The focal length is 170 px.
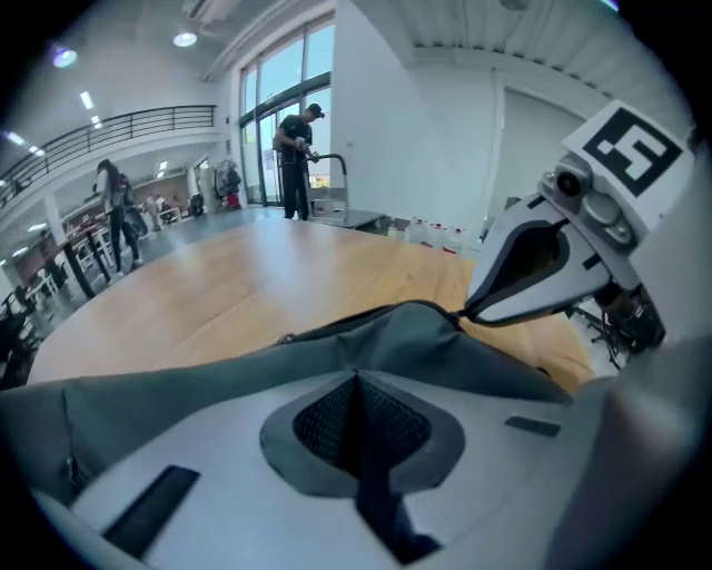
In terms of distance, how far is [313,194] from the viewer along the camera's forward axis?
1.650 meters

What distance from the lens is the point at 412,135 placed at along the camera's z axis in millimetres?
1711

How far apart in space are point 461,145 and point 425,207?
0.948 m

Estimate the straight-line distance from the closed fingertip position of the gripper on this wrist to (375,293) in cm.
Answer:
14.6

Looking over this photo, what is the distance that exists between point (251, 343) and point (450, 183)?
2.531 metres

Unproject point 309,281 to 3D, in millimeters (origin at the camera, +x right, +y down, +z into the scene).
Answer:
(-73, -9, 268)

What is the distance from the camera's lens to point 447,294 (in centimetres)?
25.1

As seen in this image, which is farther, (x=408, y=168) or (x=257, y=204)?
(x=257, y=204)

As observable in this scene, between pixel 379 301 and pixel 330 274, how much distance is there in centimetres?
10.3

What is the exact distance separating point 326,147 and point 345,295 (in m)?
3.382

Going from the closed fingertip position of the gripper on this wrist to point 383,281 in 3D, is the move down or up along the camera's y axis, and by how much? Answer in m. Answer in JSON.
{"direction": "up", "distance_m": 0.062}

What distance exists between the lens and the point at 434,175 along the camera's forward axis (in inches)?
72.50

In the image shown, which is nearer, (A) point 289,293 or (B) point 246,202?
(A) point 289,293

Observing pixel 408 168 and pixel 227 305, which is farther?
pixel 408 168

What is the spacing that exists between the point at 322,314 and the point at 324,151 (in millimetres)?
3430

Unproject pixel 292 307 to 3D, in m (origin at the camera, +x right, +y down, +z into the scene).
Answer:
(-0.084, 0.029, 0.216)

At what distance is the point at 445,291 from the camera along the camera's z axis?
0.258 meters

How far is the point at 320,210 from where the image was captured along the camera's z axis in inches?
98.63

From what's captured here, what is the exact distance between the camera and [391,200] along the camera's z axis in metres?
2.297

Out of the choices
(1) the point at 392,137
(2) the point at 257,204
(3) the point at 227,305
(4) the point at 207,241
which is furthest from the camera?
(2) the point at 257,204

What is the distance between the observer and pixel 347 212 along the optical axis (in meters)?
1.638

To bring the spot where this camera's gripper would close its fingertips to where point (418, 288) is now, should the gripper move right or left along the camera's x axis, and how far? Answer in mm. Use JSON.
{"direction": "right", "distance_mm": 96}

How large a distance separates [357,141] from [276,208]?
8.660 ft

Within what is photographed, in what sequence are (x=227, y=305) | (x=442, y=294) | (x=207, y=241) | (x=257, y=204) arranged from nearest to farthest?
1. (x=227, y=305)
2. (x=442, y=294)
3. (x=207, y=241)
4. (x=257, y=204)

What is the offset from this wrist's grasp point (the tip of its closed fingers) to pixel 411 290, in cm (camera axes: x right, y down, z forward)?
(8.2, -4.8, 14.8)

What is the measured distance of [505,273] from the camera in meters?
0.098

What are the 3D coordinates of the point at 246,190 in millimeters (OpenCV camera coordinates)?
(-3222, -2865, 4100)
